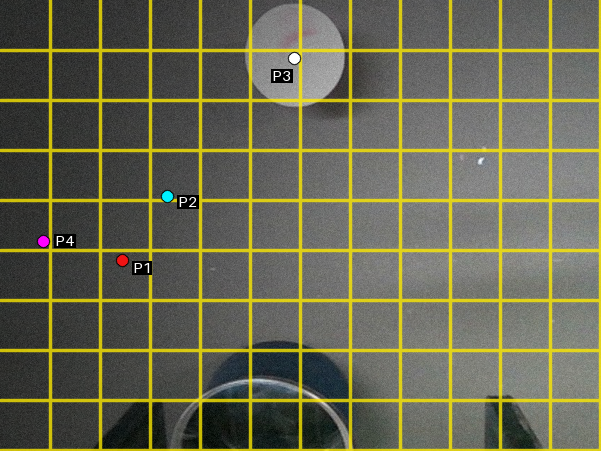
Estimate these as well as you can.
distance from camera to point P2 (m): 0.55
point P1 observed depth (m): 0.58
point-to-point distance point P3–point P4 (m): 0.31
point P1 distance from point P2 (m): 0.08
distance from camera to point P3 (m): 0.48
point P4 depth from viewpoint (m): 0.58
